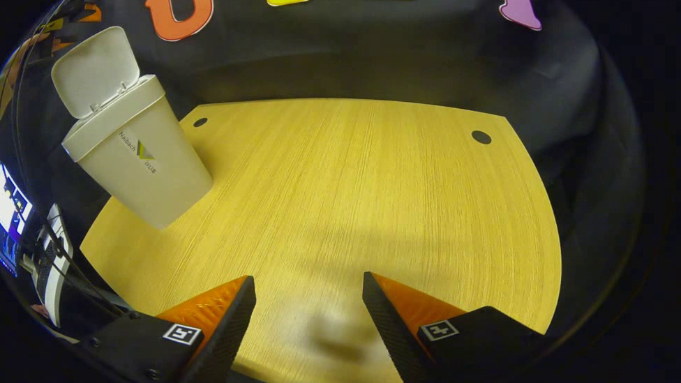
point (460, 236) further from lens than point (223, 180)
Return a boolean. false
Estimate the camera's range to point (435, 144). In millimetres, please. approximately 453 mm
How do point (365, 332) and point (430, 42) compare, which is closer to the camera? point (365, 332)
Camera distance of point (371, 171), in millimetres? approximately 413 mm
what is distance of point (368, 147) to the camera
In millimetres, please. approximately 458 mm
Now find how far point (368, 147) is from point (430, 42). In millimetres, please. approximately 336 mm
